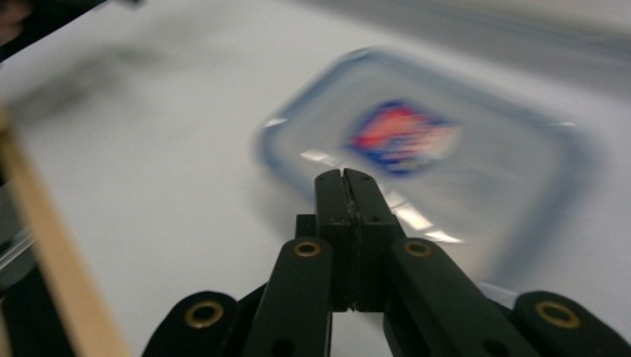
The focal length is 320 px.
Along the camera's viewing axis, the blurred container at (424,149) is 7.8 inches out.
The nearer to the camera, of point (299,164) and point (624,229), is point (624,229).
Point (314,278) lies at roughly 2.4 inches from the camera.
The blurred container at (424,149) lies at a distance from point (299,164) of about 3.1 inches.
